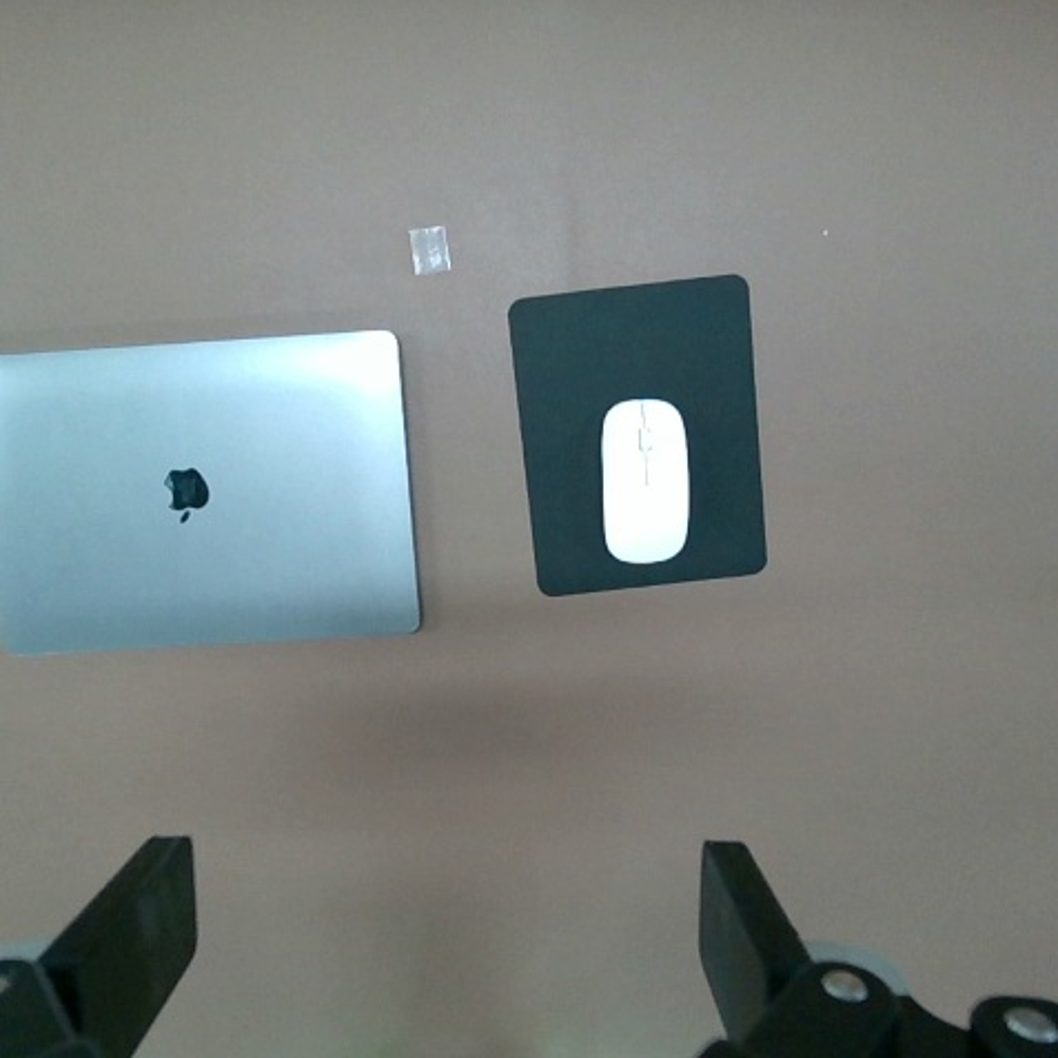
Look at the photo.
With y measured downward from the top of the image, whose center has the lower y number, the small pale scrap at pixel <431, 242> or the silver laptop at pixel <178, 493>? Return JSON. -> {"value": "the small pale scrap"}
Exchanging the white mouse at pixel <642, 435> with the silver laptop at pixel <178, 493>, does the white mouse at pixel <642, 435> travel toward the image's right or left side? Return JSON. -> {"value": "left"}
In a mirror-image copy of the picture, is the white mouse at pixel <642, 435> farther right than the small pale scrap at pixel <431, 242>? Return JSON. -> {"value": "no"}
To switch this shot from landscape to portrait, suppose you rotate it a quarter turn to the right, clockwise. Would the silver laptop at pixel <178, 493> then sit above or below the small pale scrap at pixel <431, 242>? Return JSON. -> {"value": "above"}
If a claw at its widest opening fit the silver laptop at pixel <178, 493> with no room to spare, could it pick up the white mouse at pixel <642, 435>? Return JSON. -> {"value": "yes"}
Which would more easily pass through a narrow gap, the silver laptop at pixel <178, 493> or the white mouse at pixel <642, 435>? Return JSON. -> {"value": "the white mouse"}
